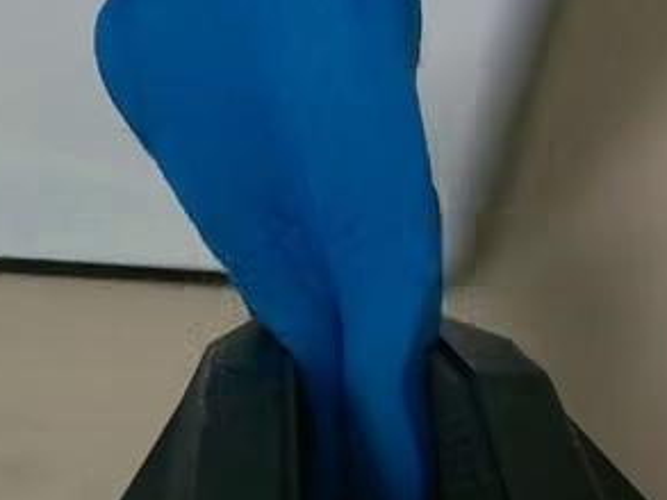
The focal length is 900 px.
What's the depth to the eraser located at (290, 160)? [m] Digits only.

0.090

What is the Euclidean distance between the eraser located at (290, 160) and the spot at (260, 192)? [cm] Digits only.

0.4

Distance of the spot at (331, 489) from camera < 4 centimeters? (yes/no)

No

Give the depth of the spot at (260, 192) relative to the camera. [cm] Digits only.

8.9

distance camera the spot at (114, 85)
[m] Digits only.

0.092

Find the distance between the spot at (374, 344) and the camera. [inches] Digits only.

3.2

